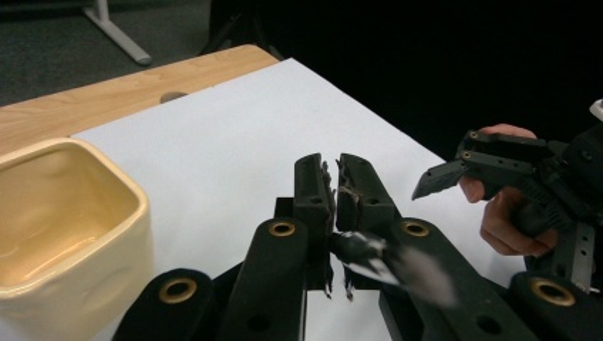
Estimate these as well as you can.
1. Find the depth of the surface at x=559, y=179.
~20.1 centimeters
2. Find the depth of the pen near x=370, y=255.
~6.7 centimeters
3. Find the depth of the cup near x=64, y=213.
~22.6 centimeters
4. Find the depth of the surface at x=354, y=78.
~111.1 centimeters
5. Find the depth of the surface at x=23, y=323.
~14.9 centimeters
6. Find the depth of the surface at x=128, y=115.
~36.6 centimeters
